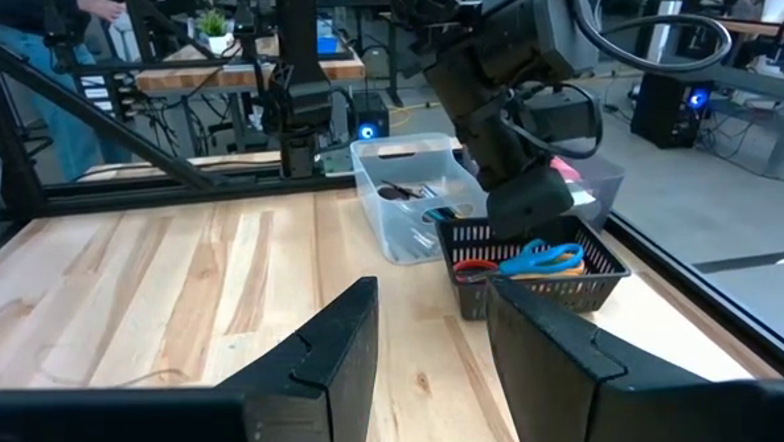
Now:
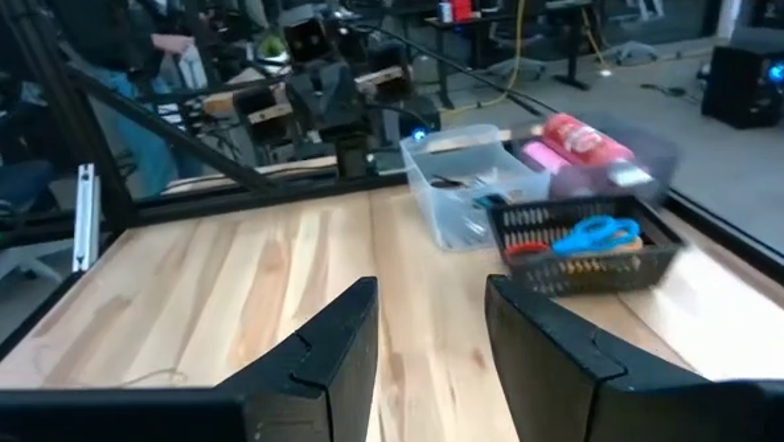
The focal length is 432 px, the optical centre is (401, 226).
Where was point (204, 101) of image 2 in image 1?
[136, 76]
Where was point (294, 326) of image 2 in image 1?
[226, 341]
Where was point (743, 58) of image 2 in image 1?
[669, 84]
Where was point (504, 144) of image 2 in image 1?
[454, 153]
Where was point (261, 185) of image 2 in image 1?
[195, 180]
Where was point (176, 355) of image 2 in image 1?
[86, 372]
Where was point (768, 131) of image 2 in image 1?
[686, 153]
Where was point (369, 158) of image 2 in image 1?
[316, 158]
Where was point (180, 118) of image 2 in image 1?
[107, 93]
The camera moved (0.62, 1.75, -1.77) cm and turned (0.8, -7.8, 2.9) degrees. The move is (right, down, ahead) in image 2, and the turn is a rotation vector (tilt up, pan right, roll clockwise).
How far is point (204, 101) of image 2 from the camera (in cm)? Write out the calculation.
Same point in image 1: (136, 76)
Lens distortion: small
Corrected for the turn = (136, 76) rotated by (-0.8, 7.8, -2.9) degrees = (206, 104)
Parallax in y = 104 − 101 = 3 px, too small to triangulate
Depth ≈ 161.1 cm
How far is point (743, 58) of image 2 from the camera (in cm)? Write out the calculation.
Same point in image 1: (669, 84)
Lens distortion: small
Corrected for the turn = (669, 84) rotated by (-0.8, 7.8, -2.9) degrees = (748, 60)
Parallax in x = 748 − 743 = 5 px, too small to triangulate
Depth ≈ 289.3 cm
